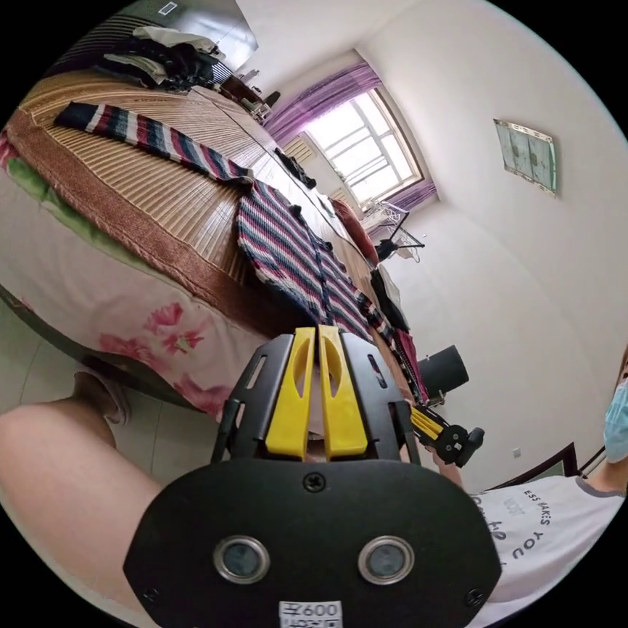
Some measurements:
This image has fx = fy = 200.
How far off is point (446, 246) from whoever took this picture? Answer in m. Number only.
3.810
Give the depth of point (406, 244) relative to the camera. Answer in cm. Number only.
369.6
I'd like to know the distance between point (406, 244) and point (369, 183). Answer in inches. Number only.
77.2
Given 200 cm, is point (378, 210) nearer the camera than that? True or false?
false
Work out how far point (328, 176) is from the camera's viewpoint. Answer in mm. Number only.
4100
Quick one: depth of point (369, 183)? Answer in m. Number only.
4.328
